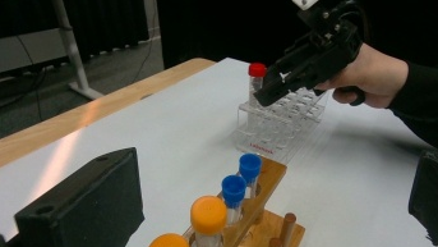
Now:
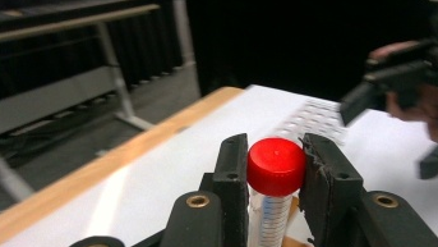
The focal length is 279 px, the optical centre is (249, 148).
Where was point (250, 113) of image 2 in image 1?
[224, 84]
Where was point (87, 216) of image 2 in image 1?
[27, 182]
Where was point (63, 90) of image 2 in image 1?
[2, 49]
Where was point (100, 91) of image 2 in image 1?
[49, 56]
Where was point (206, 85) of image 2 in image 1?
[171, 60]
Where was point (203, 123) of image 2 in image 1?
[172, 90]
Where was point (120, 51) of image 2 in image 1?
[76, 15]
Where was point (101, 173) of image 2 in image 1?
[48, 136]
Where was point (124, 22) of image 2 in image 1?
out of view
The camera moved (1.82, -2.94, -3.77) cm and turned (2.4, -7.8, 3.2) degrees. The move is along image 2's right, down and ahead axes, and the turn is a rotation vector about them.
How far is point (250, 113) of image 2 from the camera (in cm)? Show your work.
Match in image 1: (224, 84)
Lens distortion: small
Without the rotation = (224, 84) rotated by (-2.4, 7.8, -3.2) degrees = (259, 97)
Shift in y = 97 - 113 = -16 px
Pixels from centre = 97 - 148 = -51 px
Depth = (focal length × move down - pixels from centre × move ahead) / shift = (279 × (-2.94) - (-51) × (-3.77)) / (-16) = (-820.26 - 192.27) / (-16) = -1012.53 / (-16) = 63.3 cm
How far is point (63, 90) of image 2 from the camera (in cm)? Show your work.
Match in image 1: (2, 49)
Lens distortion: small
Without the rotation = (2, 49) rotated by (-2.4, 7.8, -3.2) degrees = (61, 82)
Shift in y = 82 - 90 = -8 px, too small to triangulate
Estimated depth ≈ 156.6 cm
